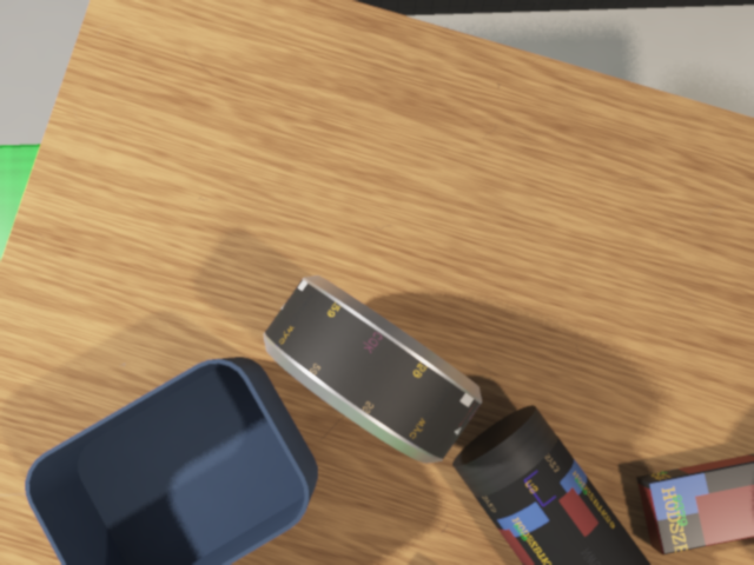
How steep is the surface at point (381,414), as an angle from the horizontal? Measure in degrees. 13
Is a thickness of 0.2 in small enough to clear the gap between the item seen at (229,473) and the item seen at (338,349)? yes
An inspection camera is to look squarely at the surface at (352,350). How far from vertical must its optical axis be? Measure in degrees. 14
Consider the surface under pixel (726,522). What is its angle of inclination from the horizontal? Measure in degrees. 0
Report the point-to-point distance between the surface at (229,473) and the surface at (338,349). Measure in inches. 4.4
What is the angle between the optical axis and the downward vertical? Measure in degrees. 5
